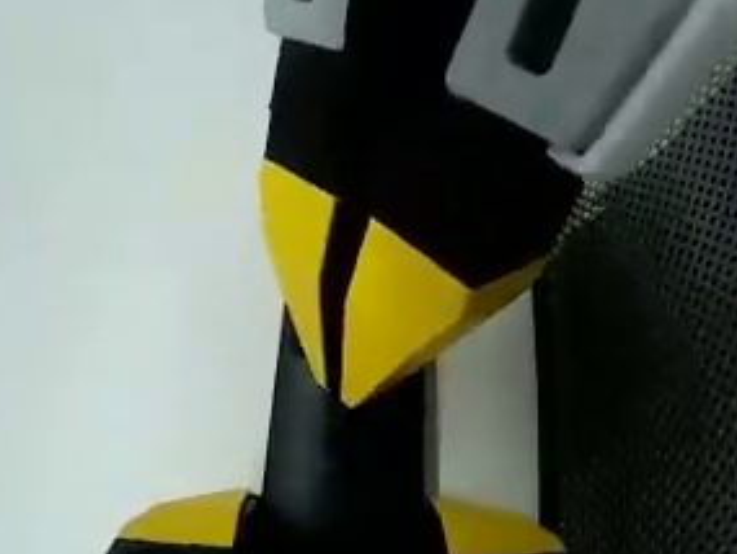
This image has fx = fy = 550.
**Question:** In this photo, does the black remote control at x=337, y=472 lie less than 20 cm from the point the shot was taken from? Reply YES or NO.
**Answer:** YES.

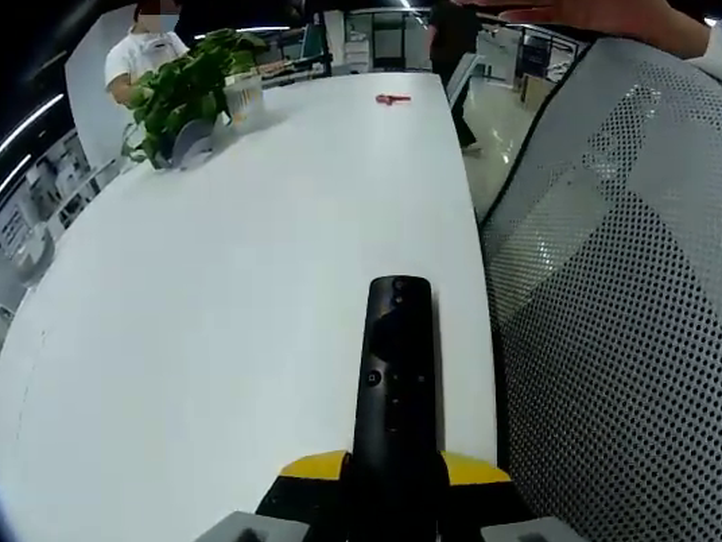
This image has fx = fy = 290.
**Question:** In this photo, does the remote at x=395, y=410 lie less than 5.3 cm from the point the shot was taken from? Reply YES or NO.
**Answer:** NO.

